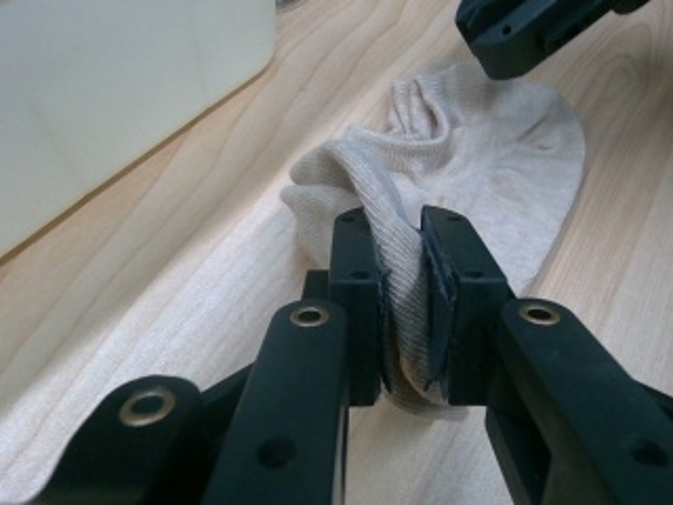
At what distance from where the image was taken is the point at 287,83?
206 millimetres

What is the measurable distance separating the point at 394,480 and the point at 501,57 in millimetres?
136

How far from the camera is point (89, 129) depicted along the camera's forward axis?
14.8cm

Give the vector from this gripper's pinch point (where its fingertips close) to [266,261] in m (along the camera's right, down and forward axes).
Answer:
(-0.041, 0.001, 0.048)

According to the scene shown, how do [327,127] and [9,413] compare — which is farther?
[327,127]

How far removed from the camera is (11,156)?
0.133m

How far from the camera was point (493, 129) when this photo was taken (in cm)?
18.8

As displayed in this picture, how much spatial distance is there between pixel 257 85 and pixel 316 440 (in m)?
0.183

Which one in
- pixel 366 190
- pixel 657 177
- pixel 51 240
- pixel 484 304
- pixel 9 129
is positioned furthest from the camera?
pixel 657 177

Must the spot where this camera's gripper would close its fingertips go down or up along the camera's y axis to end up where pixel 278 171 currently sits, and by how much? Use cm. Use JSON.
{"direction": "up", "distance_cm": 3.3}

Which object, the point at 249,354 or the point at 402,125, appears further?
the point at 402,125

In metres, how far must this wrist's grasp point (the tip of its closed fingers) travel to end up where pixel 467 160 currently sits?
0.088

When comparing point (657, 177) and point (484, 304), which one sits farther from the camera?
point (657, 177)

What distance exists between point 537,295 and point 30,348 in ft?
0.531

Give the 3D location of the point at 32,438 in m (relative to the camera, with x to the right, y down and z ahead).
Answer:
(-0.081, 0.050, 0.127)

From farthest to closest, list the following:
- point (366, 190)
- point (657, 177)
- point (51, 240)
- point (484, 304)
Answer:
point (657, 177)
point (51, 240)
point (366, 190)
point (484, 304)

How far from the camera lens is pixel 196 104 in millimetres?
181

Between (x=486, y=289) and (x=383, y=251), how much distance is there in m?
0.026

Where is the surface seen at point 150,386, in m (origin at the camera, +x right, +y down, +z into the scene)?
(-0.025, 0.018, 0.063)

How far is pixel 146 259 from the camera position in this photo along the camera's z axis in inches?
6.17

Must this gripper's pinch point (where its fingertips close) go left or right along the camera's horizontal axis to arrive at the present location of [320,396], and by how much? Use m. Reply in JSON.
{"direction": "left", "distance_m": 0.019}

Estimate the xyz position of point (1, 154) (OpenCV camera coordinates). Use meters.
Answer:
(-0.091, -0.027, 0.130)

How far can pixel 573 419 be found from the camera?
49 mm

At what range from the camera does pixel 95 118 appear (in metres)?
0.148

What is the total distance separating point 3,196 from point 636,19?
31.3 cm

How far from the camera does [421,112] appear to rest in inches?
7.53

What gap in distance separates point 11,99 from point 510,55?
14.6cm
